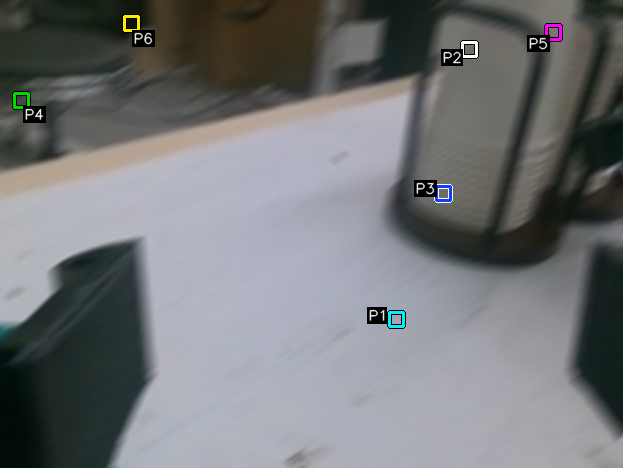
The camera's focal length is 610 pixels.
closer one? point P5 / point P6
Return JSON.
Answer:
{"estimate": "point P5"}
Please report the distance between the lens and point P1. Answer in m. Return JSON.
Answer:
{"estimate_m": 0.290}
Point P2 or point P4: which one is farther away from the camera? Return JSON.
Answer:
{"estimate": "point P4"}
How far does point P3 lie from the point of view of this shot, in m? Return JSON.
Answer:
{"estimate_m": 0.351}
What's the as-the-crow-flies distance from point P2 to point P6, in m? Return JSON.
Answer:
{"estimate_m": 2.687}
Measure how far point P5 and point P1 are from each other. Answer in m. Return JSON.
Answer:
{"estimate_m": 0.165}
